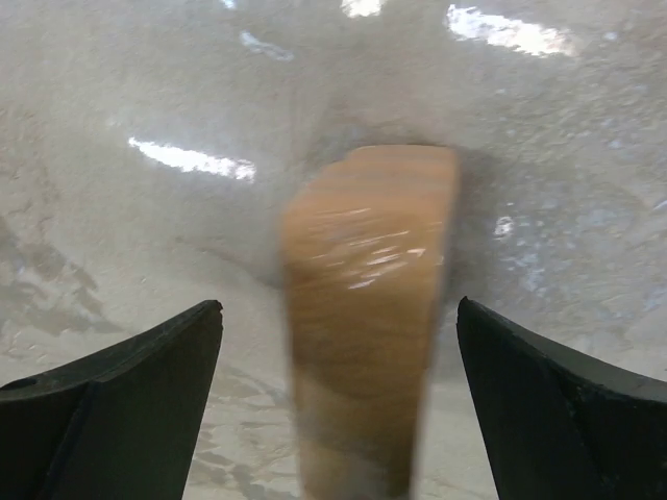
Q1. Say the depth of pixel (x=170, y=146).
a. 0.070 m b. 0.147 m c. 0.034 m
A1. b

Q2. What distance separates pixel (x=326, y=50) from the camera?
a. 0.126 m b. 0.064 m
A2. a

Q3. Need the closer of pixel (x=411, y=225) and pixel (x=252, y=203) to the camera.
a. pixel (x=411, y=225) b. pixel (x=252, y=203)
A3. a

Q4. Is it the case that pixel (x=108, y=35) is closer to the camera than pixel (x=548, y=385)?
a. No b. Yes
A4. a

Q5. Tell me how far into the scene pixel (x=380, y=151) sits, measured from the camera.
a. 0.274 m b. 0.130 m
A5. b

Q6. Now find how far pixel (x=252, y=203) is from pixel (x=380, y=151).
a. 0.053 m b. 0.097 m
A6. a

